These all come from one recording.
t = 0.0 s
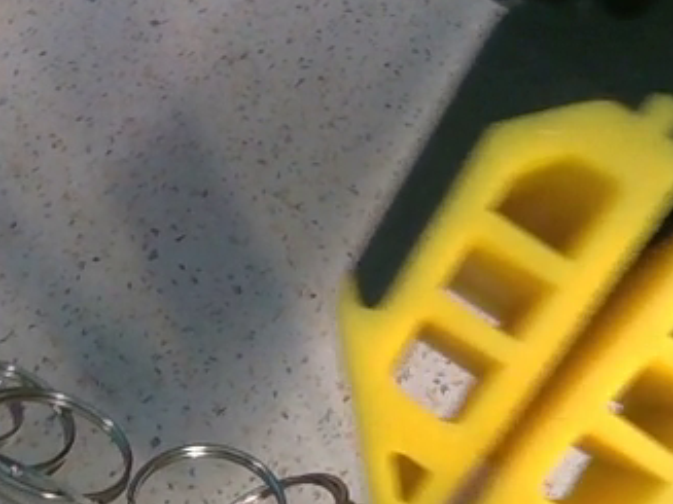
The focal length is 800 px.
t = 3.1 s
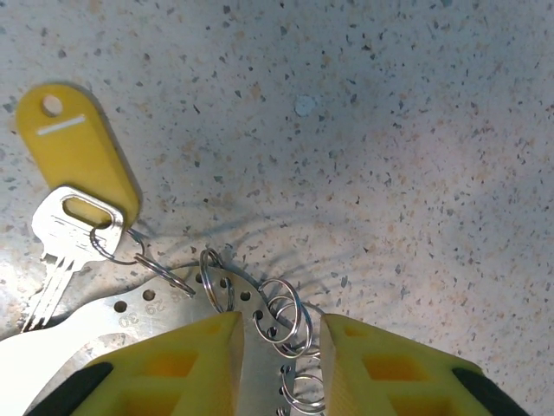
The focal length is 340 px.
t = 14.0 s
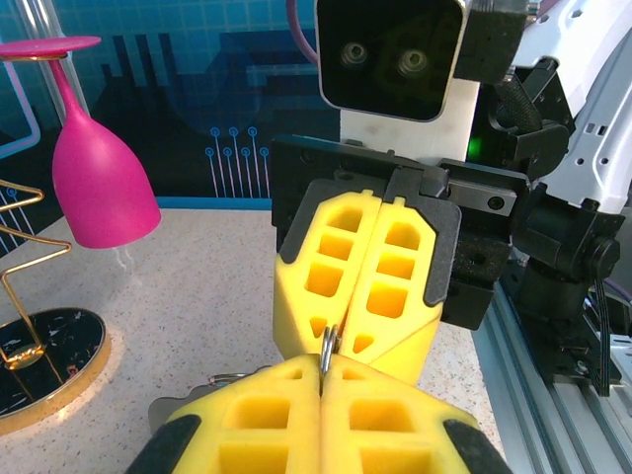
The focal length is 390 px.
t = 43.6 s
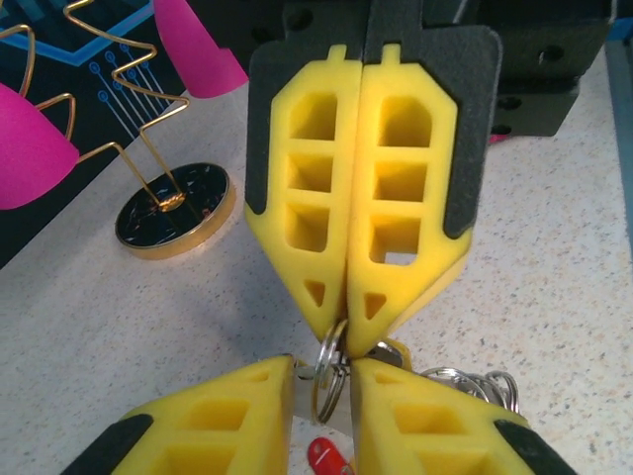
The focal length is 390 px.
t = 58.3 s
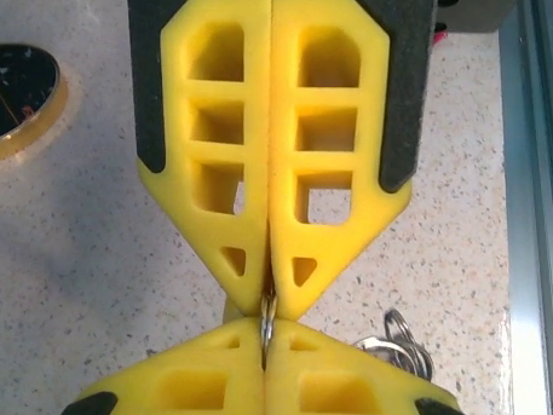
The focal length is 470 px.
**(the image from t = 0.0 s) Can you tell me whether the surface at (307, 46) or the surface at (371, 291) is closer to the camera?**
the surface at (371, 291)

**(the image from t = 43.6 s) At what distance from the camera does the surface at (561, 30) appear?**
roughly 3.5in

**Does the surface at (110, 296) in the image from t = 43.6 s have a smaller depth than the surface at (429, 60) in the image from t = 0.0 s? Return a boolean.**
false

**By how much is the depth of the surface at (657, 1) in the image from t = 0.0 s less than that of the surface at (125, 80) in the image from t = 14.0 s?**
24.0in

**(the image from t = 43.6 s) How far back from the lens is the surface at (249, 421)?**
roughly 2.5in

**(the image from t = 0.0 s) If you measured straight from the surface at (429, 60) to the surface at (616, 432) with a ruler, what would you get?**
roughly 10.9in

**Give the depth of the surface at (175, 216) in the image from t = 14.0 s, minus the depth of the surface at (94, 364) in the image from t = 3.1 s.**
25.5in

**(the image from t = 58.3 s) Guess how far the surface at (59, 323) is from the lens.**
roughly 12.5in

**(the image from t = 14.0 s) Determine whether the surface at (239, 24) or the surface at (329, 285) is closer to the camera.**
the surface at (329, 285)

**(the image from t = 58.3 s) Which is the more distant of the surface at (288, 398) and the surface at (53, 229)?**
the surface at (53, 229)

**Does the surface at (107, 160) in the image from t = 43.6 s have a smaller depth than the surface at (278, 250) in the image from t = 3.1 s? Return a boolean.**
false

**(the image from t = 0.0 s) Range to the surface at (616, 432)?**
roughly 3.5in

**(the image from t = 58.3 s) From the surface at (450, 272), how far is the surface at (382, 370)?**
roughly 10.8in

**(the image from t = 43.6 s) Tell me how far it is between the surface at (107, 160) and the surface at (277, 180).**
roughly 26.3in

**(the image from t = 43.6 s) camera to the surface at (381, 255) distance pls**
roughly 3.8in

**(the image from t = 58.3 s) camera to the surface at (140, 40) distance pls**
roughly 3.3in

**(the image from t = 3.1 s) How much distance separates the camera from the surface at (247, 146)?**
roughly 4.7in

